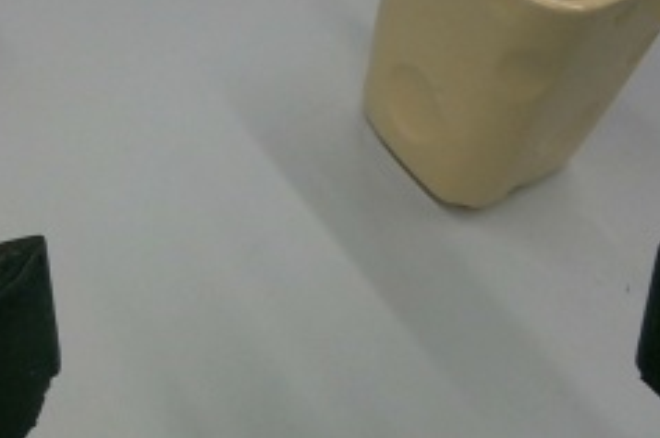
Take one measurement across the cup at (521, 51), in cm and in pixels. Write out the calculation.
Real size ≈ 9.5 cm
Edge pixels: (375, 26), (632, 71)
Size in the image = sqrt((632 - 375)^2 + (71 - 26)^2) = 261 px
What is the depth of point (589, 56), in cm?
19.0
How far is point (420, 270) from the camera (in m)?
0.246
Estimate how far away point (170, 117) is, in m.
0.285
